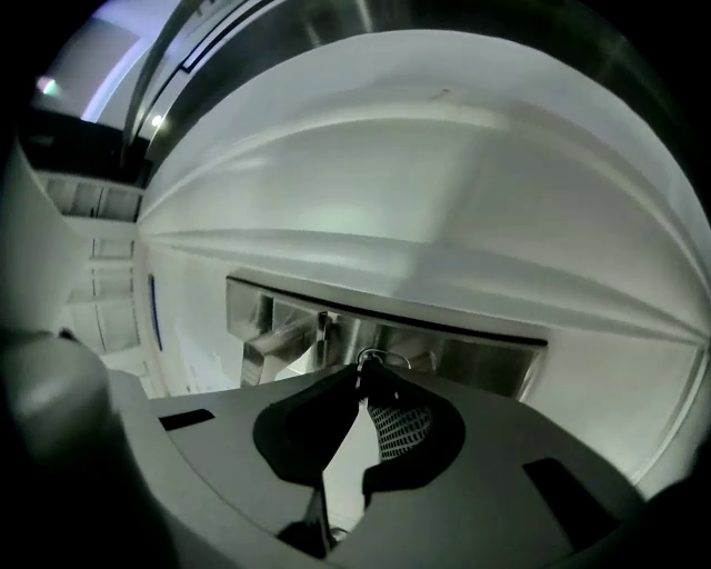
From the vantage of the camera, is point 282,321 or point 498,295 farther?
point 282,321

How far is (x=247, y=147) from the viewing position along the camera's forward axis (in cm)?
9.7

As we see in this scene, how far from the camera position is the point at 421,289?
90 mm

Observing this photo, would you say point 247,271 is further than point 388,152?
Yes

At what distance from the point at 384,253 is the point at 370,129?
0.072 meters

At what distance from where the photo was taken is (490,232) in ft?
0.244

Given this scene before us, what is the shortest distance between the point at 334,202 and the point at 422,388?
10.9 centimetres

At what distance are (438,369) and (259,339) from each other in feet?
0.427

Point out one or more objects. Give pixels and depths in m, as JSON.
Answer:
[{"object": "door handle", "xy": [279, 333], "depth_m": 0.118}, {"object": "lock plate", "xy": [481, 353], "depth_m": 0.100}, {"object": "white door", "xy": [446, 201], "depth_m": 0.077}]

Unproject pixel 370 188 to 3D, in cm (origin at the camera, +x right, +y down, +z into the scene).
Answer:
(0.6, -5.1, 8.4)

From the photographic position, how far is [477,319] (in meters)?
0.105

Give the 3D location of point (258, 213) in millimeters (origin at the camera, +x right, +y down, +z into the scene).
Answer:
(-76, -52, 111)

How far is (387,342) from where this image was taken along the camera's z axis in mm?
117

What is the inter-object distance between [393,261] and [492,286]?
0.057 m

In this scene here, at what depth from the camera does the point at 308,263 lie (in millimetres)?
108

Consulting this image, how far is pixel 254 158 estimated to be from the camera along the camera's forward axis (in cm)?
9.8

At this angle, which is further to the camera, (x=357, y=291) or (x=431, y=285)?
(x=357, y=291)

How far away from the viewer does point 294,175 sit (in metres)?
0.093
